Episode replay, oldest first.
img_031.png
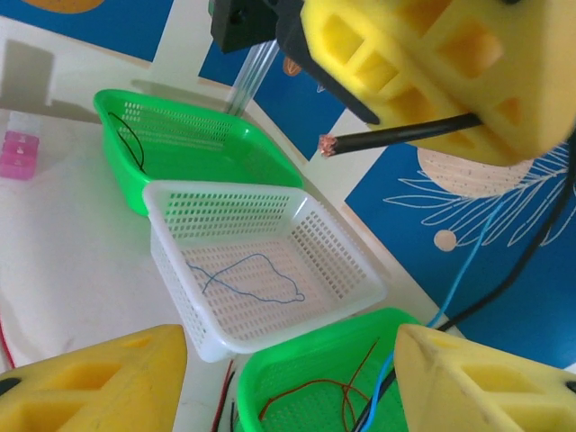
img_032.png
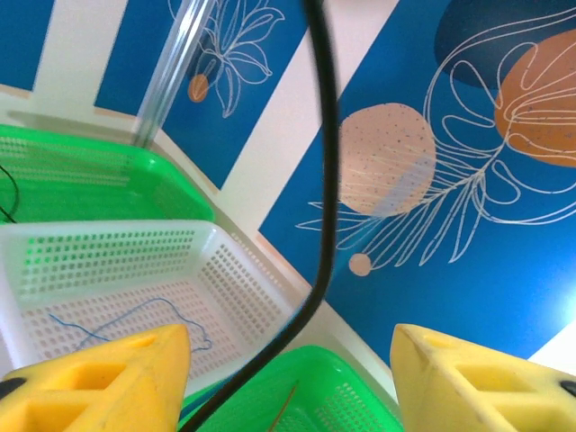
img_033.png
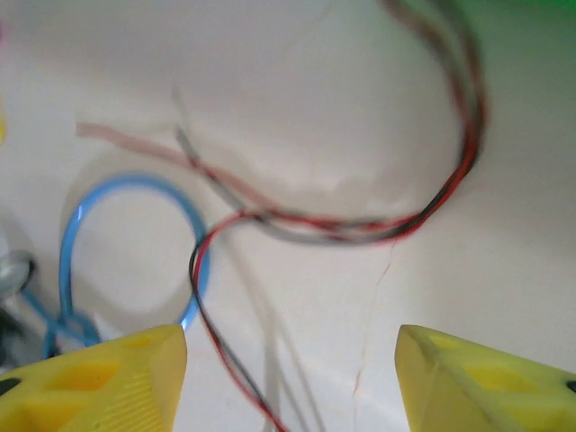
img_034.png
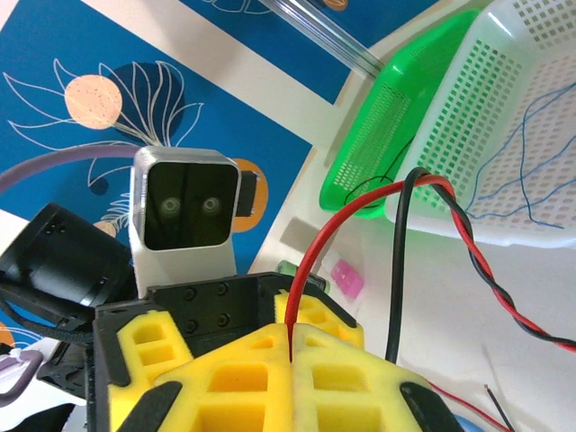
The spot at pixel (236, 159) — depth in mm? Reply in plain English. The depth is 774 mm.
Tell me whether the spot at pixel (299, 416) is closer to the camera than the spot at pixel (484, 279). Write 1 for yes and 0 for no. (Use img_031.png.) 1
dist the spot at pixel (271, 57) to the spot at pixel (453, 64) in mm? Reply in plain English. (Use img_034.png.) About 414 mm, straight-line.
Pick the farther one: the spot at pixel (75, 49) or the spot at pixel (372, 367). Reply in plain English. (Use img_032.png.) The spot at pixel (75, 49) is further away.
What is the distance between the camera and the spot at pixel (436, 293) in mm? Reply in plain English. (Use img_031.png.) That's 588 mm.
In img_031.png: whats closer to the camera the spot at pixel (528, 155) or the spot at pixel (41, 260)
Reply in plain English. The spot at pixel (528, 155), I think.
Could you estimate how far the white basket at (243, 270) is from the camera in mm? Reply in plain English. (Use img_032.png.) Looks like 594 mm.
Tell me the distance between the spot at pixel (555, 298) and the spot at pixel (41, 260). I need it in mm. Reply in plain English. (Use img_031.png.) That's roughly 669 mm.
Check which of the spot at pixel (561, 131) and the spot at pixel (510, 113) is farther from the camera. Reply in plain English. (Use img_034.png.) I think the spot at pixel (510, 113).
